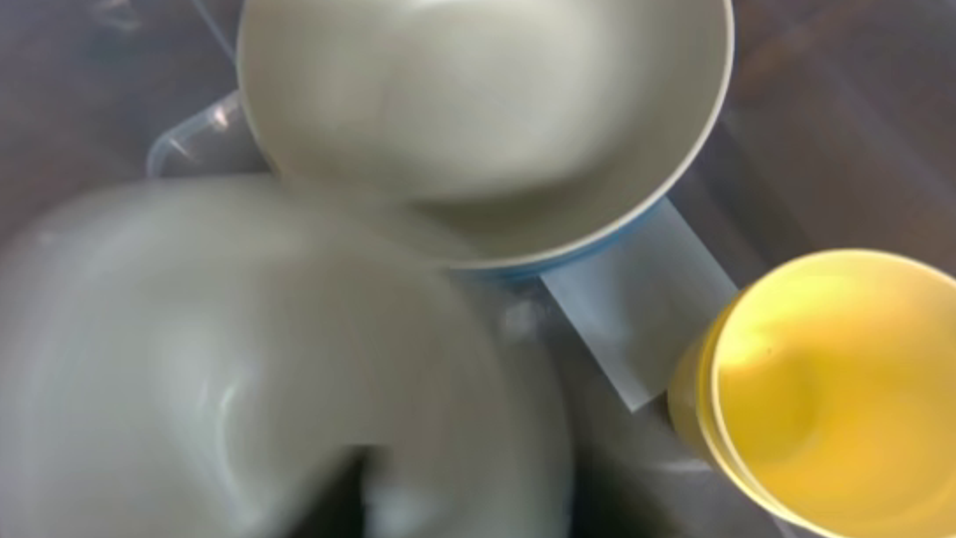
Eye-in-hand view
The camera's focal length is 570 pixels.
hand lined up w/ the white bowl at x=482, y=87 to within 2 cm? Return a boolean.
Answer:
false
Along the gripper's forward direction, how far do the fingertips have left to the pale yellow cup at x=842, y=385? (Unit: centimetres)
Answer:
9.5 cm
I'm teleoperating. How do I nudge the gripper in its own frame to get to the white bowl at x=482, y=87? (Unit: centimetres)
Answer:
1.3 cm right, 3.2 cm up, 20.1 cm forward
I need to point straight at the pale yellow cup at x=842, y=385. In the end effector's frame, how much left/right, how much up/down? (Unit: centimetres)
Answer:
14.1 cm right, 5.5 cm down
